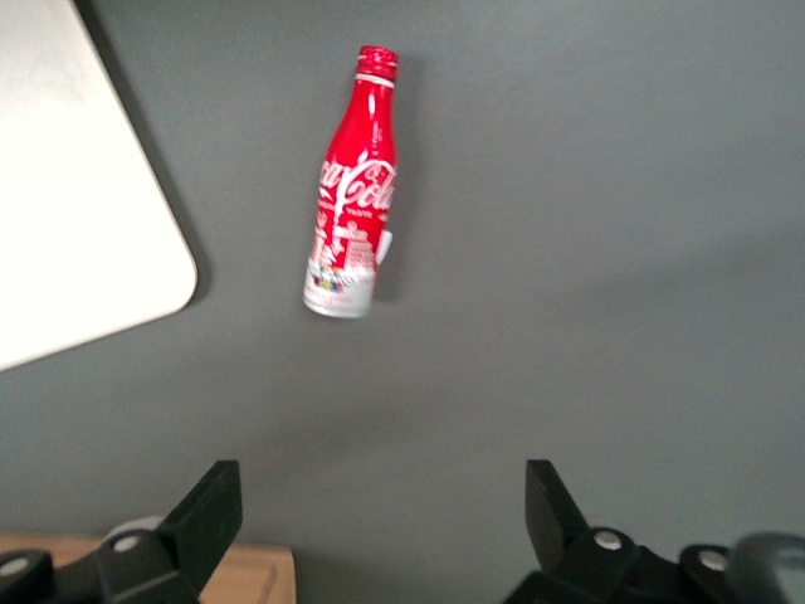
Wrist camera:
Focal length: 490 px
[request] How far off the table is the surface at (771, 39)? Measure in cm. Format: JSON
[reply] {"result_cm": 0.0}
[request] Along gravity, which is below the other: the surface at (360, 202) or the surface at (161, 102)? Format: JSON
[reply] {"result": "surface at (161, 102)"}
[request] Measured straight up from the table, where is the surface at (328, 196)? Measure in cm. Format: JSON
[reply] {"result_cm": 4.4}
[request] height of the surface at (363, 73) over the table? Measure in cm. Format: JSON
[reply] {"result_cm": 3.2}
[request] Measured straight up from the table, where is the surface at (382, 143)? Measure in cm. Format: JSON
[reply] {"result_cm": 3.8}
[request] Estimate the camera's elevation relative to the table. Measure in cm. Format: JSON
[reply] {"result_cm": 38.1}
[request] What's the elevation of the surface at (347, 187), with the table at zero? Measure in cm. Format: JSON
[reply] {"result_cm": 4.7}
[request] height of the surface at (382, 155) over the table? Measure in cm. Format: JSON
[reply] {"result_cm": 4.0}
